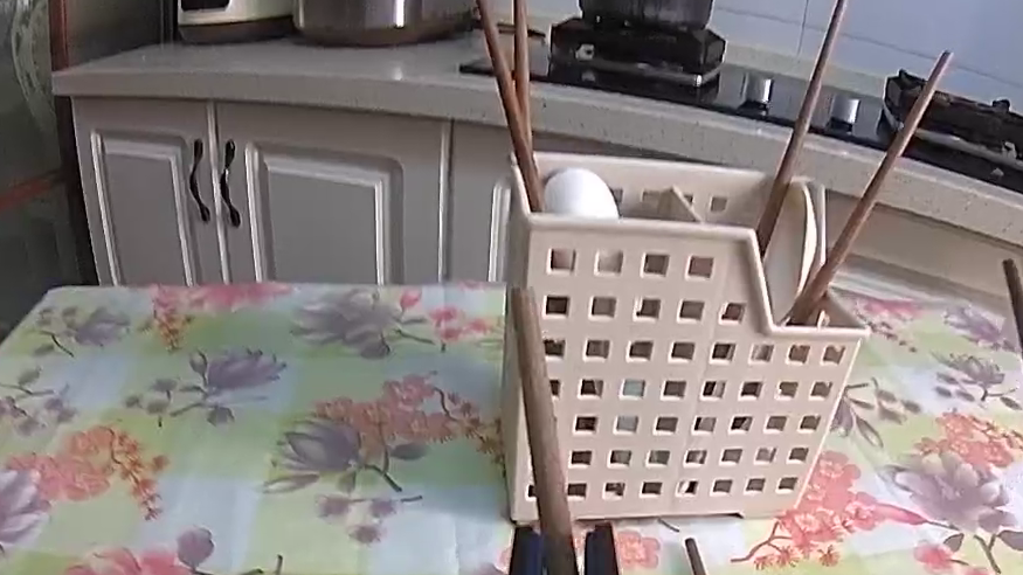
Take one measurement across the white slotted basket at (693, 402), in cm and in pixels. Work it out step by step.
True span ≈ 16.1 cm
Edge pixels: (684, 164), (691, 515)
Span in the image = √((691 − 684)² + (515 − 164)²) = 351 px
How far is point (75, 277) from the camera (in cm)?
127.9
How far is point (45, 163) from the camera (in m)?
1.126
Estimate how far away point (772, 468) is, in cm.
31.8
